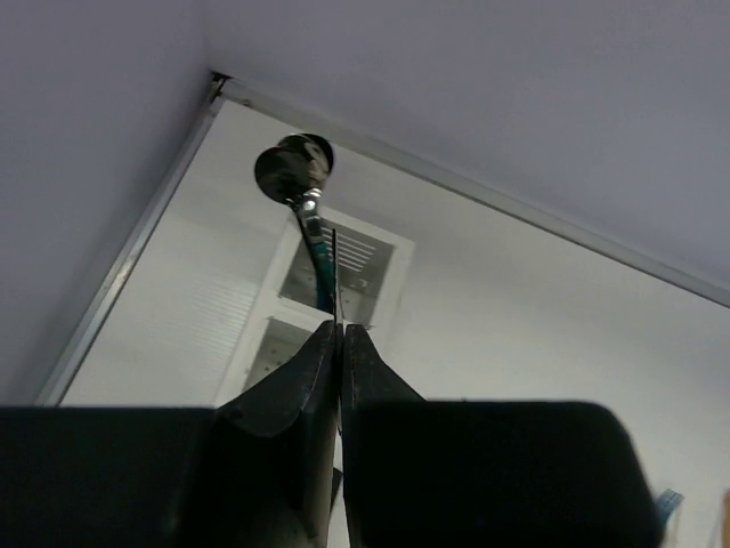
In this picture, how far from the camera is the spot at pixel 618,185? About 0.503 metres
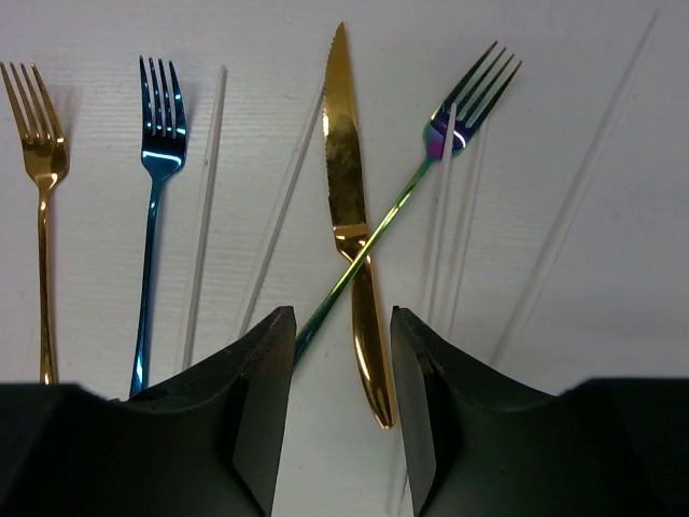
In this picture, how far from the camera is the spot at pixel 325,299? About 0.233 metres
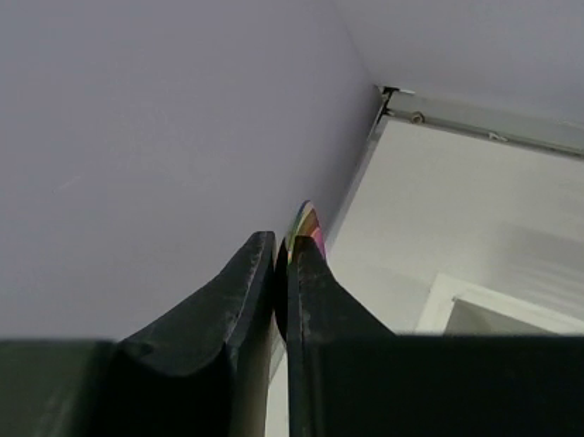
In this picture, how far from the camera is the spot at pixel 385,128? About 0.529 metres
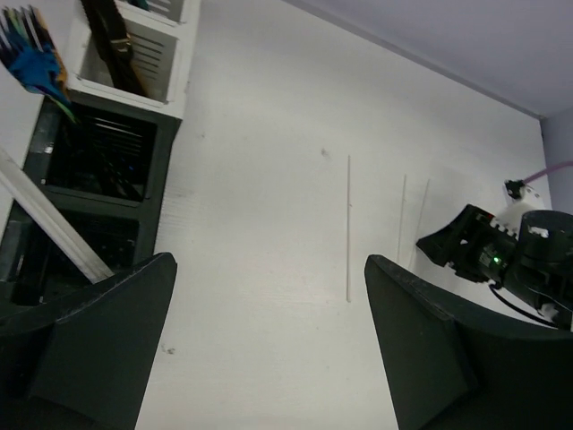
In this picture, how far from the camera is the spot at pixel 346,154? About 0.568 metres
